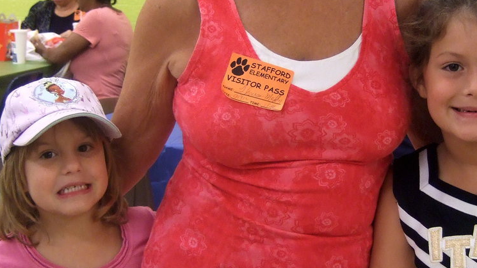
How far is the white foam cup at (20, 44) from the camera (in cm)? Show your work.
Endpoints: (20, 29), (18, 64)
Real size ≈ 23.8 cm
Size in pixels = √((20 − 18)² + (64 − 29)²) = 35 px
Focal length ≈ 680 px
Distance = focal length × real size / size in pixels = 680 × 23.8 / 35 = 462.4 cm
